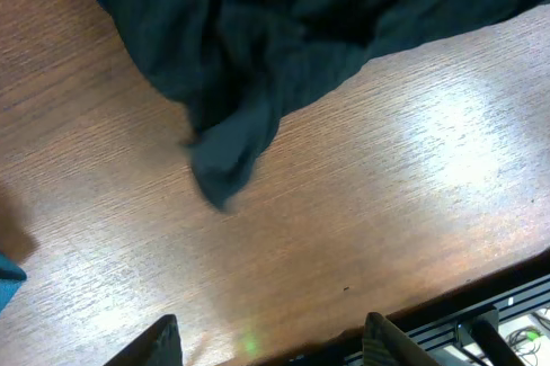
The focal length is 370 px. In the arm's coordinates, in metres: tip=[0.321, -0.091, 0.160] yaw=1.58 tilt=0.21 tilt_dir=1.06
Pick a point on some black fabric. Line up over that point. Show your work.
Black fabric: pixel (242, 57)
Spot straight below the gripper: (227, 121)
Offset right in the picture ≈ 0.010 m
Offset up in the picture ≈ 0.038 m
Picture right, in the arm's axes = (cos(yaw), sin(yaw)) = (cos(1.58), sin(1.58)) = (-0.009, 1.000)
Picture up, in the arm's axes = (-sin(yaw), cos(yaw)) = (-1.000, -0.009)
Move = offset right × picture right + offset up × picture up = 0.010 × (-0.009, 1.000) + 0.038 × (-1.000, -0.009) = (-0.038, 0.010) m
Goal = tip + move = (0.321, -0.091) + (-0.038, 0.010) = (0.283, -0.081) m
Distance to move = √((-0.038)² + 0.010²) = 0.039 m
Lined up already (within 0.02 m)? 0.039 ≥ 0.02, so no
